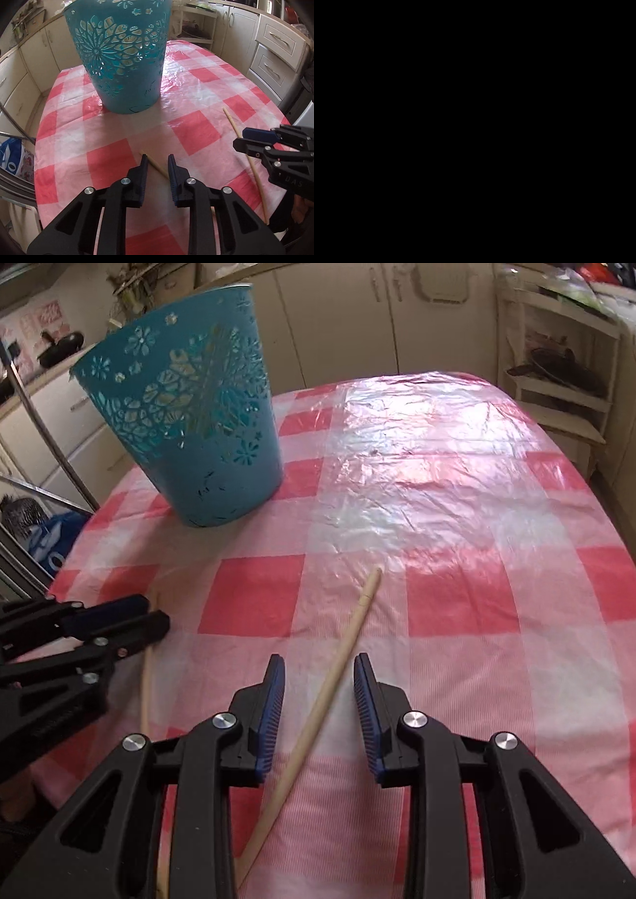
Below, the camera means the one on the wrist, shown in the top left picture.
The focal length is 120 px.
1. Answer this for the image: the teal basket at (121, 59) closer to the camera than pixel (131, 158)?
yes
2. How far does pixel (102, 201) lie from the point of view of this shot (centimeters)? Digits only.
6.2
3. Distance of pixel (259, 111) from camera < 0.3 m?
yes
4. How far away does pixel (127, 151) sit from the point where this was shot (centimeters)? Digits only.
13.7
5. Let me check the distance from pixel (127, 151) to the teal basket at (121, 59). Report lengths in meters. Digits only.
0.101
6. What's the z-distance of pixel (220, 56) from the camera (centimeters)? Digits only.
83.9
